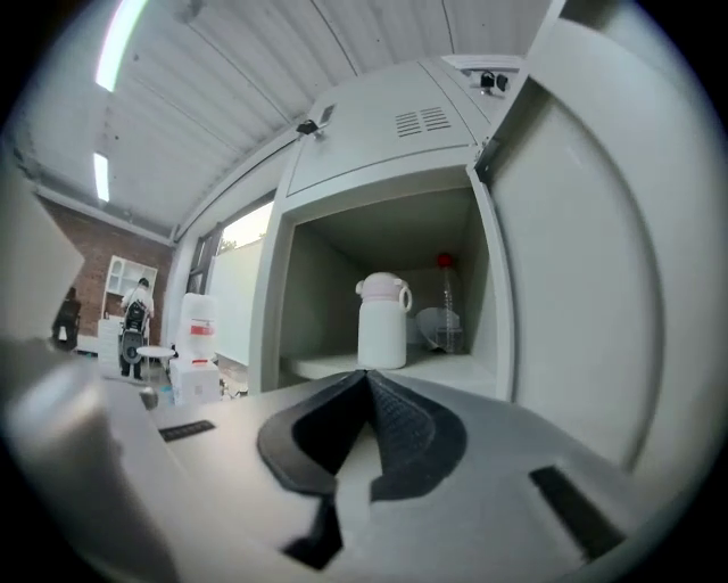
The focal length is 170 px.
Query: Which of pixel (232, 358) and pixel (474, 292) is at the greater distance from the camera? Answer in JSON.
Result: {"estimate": "pixel (232, 358)"}
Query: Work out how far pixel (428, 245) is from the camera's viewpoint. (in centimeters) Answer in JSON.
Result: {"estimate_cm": 36.0}
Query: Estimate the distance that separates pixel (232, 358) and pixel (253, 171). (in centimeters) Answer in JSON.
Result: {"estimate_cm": 193.8}
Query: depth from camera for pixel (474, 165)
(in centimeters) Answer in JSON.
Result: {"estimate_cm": 12.1}
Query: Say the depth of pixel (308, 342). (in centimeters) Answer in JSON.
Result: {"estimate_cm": 27.7}
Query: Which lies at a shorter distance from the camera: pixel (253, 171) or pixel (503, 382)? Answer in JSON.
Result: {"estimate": "pixel (503, 382)"}
